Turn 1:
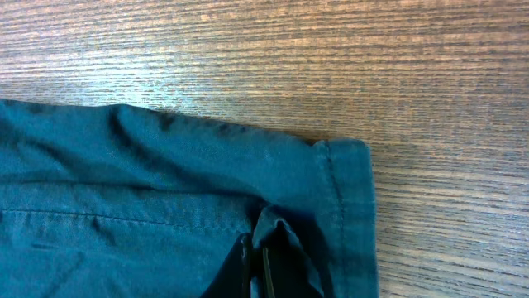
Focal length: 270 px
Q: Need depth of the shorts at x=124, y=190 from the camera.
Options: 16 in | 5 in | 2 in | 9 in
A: 5 in
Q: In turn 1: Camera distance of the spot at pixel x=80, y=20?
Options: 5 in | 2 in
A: 5 in
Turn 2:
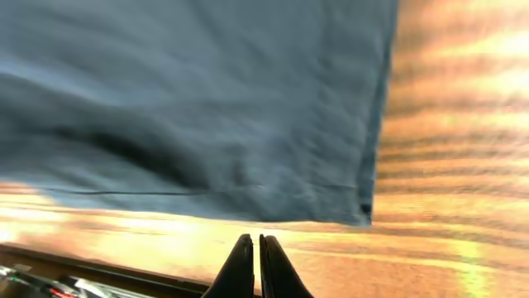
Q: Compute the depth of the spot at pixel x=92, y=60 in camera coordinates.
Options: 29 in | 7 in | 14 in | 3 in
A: 3 in
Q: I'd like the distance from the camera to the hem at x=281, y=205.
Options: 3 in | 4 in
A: 4 in
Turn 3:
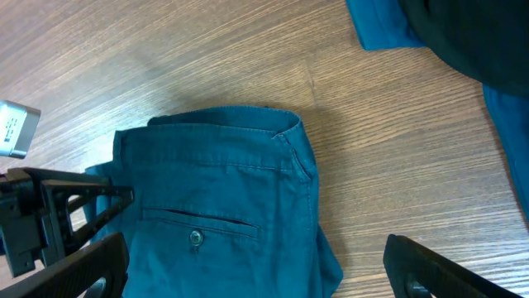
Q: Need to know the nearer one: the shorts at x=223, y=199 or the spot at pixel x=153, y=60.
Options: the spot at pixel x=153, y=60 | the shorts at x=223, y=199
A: the shorts at x=223, y=199
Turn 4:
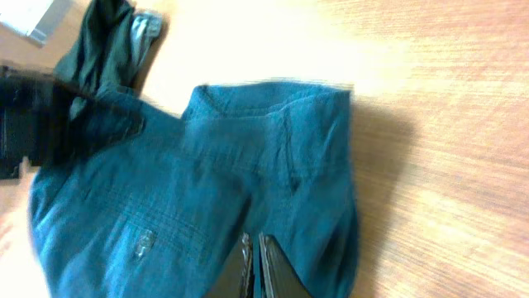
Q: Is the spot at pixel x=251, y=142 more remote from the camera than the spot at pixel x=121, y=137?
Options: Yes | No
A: No
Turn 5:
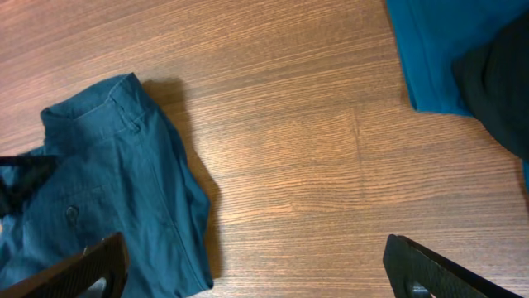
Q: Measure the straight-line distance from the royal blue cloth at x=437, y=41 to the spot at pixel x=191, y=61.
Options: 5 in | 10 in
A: 10 in
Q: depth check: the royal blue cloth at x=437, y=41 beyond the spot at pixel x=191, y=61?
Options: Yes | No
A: No
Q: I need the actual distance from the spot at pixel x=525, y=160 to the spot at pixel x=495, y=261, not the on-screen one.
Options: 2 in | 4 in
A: 4 in
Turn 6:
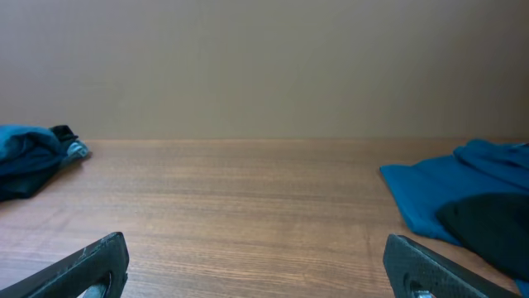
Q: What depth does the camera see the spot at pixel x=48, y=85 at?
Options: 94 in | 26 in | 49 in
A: 26 in
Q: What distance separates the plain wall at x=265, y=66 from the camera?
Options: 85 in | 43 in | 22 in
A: 22 in
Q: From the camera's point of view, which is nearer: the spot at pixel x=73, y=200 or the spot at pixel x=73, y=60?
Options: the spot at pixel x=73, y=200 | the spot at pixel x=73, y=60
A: the spot at pixel x=73, y=200
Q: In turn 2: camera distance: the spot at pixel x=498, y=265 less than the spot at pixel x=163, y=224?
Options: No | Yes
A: Yes
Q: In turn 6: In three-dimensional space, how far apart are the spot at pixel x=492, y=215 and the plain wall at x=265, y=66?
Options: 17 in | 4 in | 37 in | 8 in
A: 17 in
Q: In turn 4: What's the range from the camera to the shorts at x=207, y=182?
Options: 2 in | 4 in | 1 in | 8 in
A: 8 in
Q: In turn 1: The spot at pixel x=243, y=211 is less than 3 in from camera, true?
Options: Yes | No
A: No
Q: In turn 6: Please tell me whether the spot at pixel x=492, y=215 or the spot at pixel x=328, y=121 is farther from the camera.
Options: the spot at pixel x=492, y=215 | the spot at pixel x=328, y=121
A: the spot at pixel x=328, y=121
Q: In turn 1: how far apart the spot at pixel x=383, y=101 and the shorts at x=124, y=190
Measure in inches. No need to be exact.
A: 4 in
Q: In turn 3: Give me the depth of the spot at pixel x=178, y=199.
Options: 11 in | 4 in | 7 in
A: 11 in
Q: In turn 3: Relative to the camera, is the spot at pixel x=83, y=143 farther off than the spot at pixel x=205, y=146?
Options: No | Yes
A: Yes
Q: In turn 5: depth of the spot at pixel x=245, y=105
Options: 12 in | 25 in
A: 12 in
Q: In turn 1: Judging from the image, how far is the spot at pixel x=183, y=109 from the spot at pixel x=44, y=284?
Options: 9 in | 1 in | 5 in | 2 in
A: 5 in
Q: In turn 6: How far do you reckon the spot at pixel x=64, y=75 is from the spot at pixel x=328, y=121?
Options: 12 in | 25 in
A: 25 in
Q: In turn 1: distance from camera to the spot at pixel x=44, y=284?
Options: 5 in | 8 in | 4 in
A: 5 in
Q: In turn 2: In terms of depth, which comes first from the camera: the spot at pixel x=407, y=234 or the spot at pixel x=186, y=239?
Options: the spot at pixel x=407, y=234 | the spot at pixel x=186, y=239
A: the spot at pixel x=407, y=234
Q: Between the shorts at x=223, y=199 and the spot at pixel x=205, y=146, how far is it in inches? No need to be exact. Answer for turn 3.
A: 2 in
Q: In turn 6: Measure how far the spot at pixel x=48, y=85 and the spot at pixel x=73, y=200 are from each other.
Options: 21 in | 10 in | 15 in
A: 15 in
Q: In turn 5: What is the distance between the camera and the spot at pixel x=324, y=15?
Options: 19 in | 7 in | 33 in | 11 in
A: 11 in
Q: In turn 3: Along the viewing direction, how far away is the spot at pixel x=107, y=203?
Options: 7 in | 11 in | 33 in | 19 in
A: 11 in
